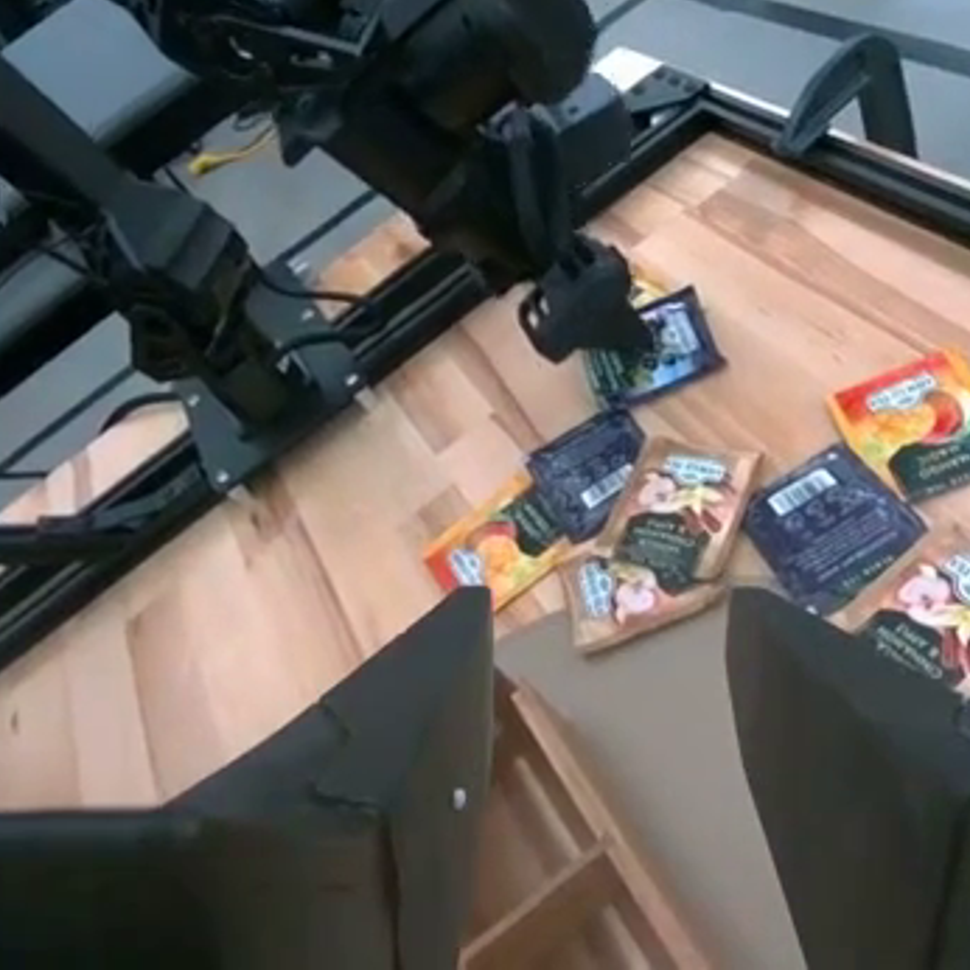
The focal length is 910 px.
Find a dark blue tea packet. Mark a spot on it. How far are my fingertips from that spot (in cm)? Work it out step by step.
Where the fingertips would meet: pixel (621, 625), depth ~ 10.9 cm
Dark blue tea packet: pixel (831, 525), depth ~ 40.7 cm
Forward = object depth - fingertip depth = 40.7 - 10.9 = 29.8 cm
Right of the fingertips ~ 12.3 cm
Down from the fingertips ~ 0.6 cm
Total distance = sqrt(forward**2 + right**2 + down**2) = sqrt(29.8**2 + 12.3**2 + 0.6**2) = 32.2 cm
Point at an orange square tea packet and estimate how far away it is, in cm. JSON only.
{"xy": [923, 424], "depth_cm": 42.2}
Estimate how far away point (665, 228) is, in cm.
59.8
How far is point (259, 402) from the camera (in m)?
0.604
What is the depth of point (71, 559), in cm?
59.6
